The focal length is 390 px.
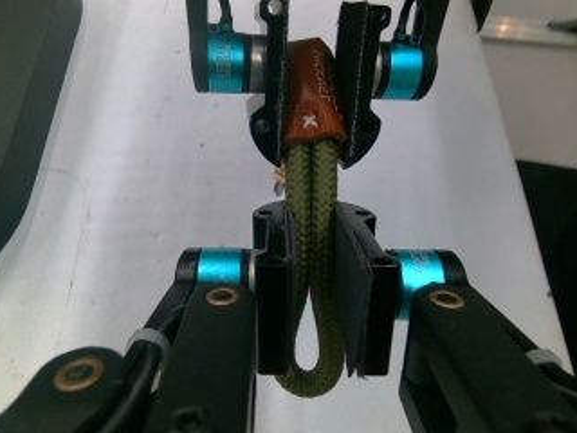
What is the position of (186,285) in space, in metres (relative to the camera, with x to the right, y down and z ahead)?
(-0.019, 0.013, 0.074)

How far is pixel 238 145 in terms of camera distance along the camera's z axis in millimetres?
245

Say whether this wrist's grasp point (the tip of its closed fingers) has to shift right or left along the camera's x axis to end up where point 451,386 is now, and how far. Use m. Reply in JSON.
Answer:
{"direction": "right", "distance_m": 0.018}

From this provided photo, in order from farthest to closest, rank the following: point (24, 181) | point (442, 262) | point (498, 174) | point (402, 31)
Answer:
point (498, 174) > point (24, 181) > point (402, 31) > point (442, 262)

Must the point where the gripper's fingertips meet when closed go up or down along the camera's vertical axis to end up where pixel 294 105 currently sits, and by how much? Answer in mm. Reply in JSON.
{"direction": "up", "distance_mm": 32}

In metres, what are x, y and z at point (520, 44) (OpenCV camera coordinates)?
(0.610, -0.454, 1.049)

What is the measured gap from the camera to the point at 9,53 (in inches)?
10.38

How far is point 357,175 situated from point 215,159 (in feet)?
0.288

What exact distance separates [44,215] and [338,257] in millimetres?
201

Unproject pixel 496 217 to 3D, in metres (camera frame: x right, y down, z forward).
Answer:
(0.122, 0.001, 0.234)

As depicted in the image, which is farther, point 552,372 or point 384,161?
point 384,161

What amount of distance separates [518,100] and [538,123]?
0.249 feet

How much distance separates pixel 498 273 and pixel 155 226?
193 mm

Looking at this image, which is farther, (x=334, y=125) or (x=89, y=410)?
(x=334, y=125)

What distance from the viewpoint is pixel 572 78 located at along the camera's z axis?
100.9 cm

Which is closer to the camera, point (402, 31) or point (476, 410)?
point (476, 410)

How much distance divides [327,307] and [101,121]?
218 mm

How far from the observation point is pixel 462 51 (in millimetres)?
285

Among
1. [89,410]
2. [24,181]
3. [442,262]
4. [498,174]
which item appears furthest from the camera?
[498,174]

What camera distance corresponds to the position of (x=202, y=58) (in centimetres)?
9.5

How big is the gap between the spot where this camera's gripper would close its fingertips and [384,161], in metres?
0.148

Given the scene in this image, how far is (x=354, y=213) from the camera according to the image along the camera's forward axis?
0.089 metres

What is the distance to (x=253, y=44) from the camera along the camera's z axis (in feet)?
0.281

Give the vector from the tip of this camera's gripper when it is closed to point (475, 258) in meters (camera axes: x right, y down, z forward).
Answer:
(0.099, 0.016, 0.109)

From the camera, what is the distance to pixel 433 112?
26.2cm

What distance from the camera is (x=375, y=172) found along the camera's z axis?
24.2 cm

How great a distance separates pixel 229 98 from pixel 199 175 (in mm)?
61
